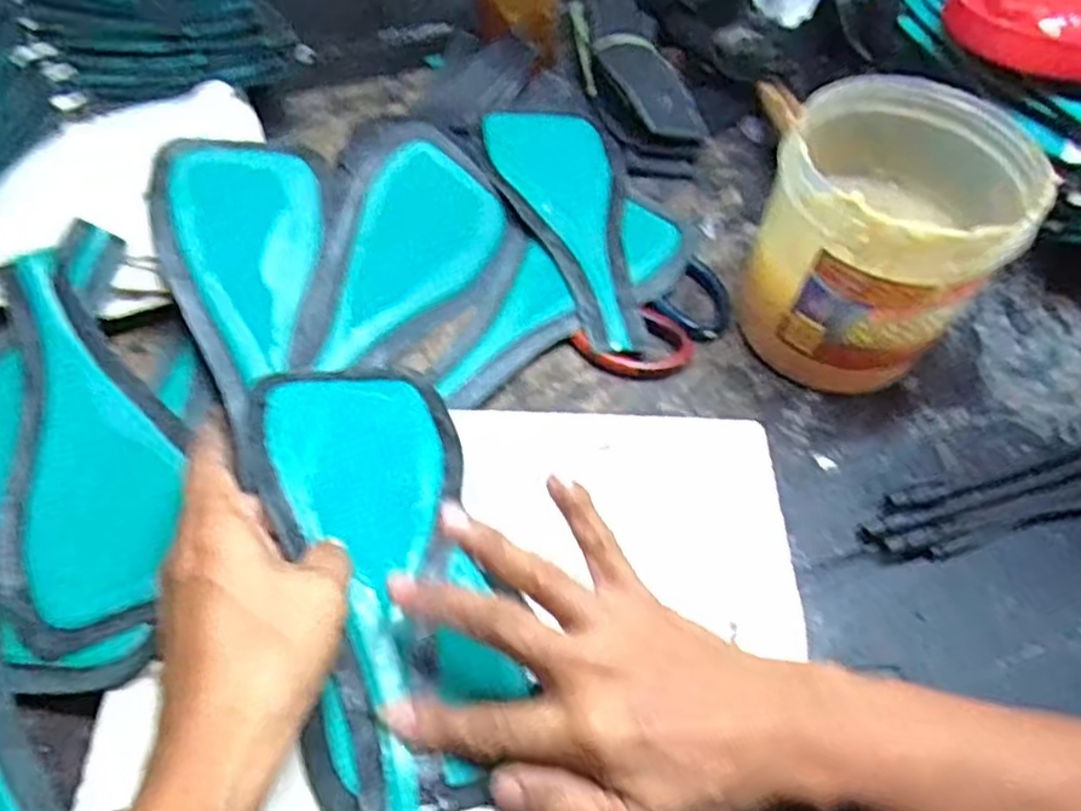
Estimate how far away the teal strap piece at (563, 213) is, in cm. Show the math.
Opposite edges: (527, 110), (642, 352)
True size ≈ 17.3 cm
Size in pixels = √((642 - 527)² + (352 - 110)²) = 268 px
Focal length ≈ 790 px
Distance from the camera = focal length × true size / size in pixels = 790 × 17.3 / 268 = 51.0 cm
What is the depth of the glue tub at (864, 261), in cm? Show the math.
Opposite edges: (762, 210), (1051, 208)
True size ≈ 15.8 cm
Size in pixels = √((1051 - 762)² + (210 - 208)²) = 289 px
Distance from the camera = focal length × true size / size in pixels = 790 × 15.8 / 289 = 43.2 cm
